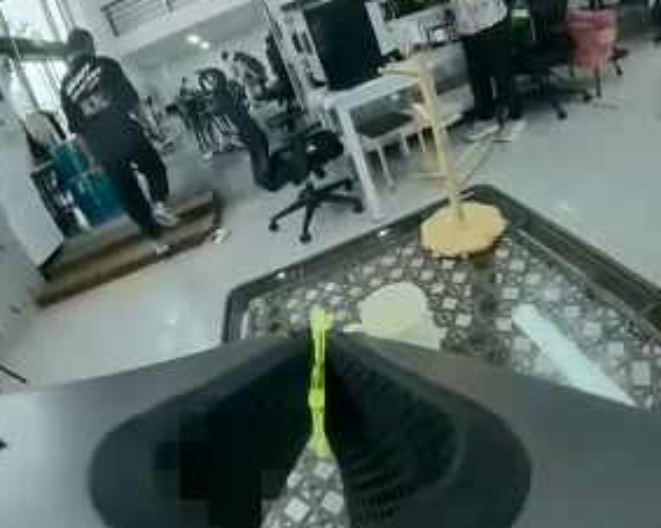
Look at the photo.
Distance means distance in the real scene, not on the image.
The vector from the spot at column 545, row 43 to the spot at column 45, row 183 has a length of 5.31 m.
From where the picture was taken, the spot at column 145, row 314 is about 2.07 m away.
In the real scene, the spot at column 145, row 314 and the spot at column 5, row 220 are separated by 1.83 m, point to point.
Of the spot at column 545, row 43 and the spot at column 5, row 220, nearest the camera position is the spot at column 545, row 43.
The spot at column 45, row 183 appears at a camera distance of 3.49 m.
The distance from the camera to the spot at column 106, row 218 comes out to 3.34 m.
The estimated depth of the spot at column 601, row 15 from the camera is 1.97 m.
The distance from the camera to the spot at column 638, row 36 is 2.87 m.
